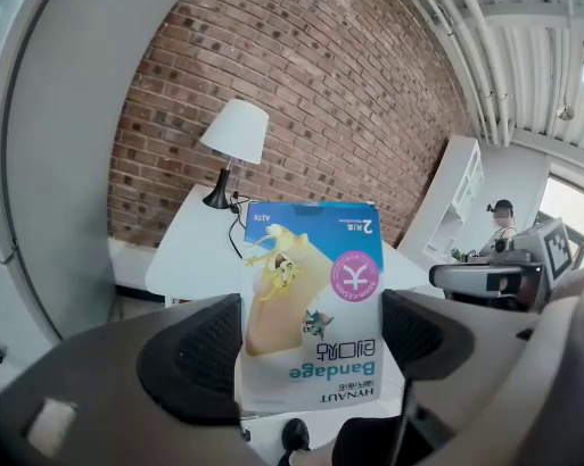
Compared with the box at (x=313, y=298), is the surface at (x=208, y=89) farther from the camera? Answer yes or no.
yes
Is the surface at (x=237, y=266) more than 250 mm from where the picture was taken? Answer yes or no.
yes
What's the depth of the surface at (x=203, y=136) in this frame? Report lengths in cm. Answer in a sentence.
The surface at (x=203, y=136) lies at roughly 46.5 cm from the camera.
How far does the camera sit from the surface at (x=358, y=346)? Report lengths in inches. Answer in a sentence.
In this image, the depth of the surface at (x=358, y=346) is roughly 3.2 in.
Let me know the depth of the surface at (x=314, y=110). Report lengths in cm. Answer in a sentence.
The distance from the camera to the surface at (x=314, y=110) is 71.6 cm.
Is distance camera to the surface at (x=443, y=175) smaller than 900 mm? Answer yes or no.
no
